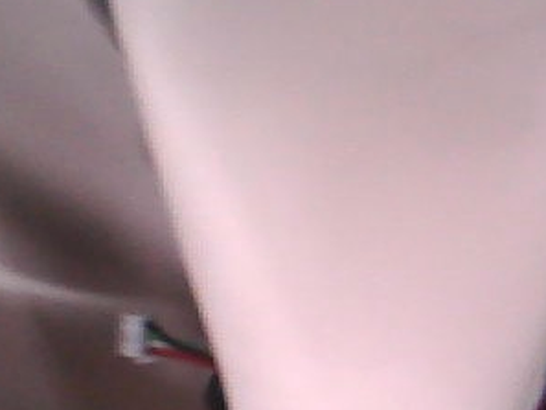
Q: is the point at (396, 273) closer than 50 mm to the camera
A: no
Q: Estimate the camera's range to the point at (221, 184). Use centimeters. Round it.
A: 8 cm
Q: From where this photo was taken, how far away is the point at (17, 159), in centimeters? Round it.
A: 20 cm
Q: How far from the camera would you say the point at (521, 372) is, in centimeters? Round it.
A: 8 cm
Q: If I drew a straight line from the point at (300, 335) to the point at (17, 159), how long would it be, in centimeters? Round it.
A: 13 cm
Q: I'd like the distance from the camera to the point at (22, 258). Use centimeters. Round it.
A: 22 cm
